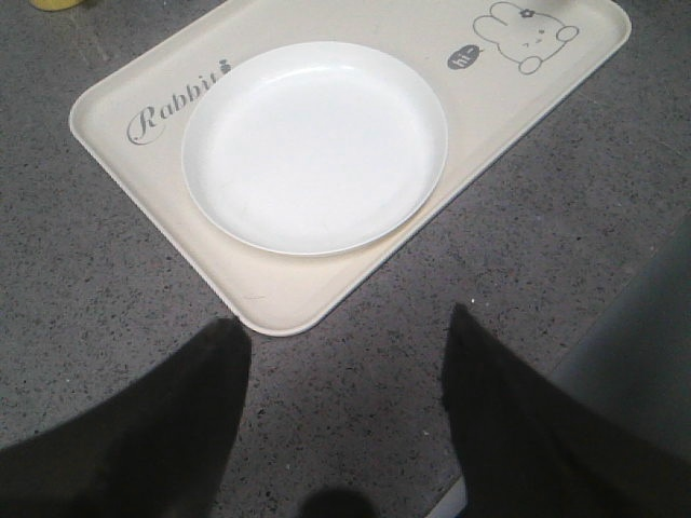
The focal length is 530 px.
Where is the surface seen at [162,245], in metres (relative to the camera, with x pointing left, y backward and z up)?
(0.124, -0.358, -0.007)

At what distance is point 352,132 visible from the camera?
388 millimetres

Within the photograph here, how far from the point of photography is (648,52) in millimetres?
411

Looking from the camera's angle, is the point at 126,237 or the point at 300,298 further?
the point at 126,237

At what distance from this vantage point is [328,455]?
28.7 cm

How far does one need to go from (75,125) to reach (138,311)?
0.529 ft

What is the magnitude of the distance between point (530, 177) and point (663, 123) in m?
0.107

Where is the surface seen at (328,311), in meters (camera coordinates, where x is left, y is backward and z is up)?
(0.011, -0.322, -0.047)

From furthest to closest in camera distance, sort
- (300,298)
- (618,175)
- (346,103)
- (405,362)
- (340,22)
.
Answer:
(340,22), (346,103), (618,175), (300,298), (405,362)

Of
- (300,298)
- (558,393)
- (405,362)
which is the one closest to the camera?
(558,393)

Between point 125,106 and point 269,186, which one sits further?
point 125,106

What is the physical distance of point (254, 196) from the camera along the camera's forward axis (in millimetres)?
367

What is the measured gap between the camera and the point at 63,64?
0.451 metres

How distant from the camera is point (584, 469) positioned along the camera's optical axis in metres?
0.067

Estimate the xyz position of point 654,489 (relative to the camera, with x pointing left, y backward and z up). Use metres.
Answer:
(-0.036, -0.062, -0.030)

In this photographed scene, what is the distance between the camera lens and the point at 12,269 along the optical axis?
0.357 metres

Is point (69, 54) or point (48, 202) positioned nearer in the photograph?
point (48, 202)

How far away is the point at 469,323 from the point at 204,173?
0.973ft

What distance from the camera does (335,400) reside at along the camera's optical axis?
0.986 feet

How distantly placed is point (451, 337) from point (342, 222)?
0.790 ft

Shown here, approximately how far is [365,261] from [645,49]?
281 mm

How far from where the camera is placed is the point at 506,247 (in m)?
0.340

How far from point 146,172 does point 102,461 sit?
1.144ft
